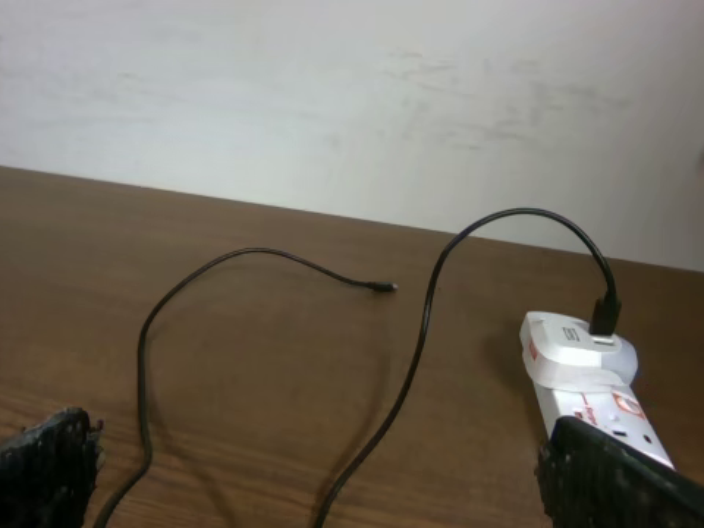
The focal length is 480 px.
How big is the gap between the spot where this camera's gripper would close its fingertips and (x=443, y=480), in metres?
0.23

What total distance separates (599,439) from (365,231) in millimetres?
528

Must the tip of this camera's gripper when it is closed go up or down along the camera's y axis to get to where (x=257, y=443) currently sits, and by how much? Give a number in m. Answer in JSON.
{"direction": "down", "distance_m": 0.080}

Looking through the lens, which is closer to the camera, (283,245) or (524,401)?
(524,401)

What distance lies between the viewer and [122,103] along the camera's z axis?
596 mm

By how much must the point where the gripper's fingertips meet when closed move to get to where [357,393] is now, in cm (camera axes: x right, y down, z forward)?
(0.9, 6.1, 25.9)

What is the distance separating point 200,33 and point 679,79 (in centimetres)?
53.6

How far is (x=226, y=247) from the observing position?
1.728 feet

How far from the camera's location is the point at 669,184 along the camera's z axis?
57.7 centimetres

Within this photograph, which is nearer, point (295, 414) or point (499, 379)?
point (295, 414)

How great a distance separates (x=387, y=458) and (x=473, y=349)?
0.15 meters

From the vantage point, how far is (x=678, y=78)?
0.53 metres

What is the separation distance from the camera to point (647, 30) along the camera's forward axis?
0.51m

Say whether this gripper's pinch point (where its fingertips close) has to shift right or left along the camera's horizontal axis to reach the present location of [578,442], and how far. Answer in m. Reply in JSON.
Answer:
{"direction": "right", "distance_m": 0.046}

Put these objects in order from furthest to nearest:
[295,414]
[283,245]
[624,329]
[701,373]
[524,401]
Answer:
[283,245]
[624,329]
[701,373]
[524,401]
[295,414]

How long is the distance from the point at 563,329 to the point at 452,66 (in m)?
0.33

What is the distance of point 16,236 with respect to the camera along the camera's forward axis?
49.1 cm

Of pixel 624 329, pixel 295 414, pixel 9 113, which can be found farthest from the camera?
pixel 9 113

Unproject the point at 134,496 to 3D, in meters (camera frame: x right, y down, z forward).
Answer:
(-0.122, 0.130, 0.258)

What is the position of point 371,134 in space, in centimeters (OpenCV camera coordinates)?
(2.3, -15.9, 58.4)

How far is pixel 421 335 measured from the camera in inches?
16.71

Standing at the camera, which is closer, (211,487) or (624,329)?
(211,487)

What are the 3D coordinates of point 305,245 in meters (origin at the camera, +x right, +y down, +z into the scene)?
(-0.054, -0.021, 0.553)

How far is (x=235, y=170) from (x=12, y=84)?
317 mm

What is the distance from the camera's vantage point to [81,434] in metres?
0.09

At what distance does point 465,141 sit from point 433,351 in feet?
0.93

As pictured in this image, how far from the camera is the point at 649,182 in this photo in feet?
1.90
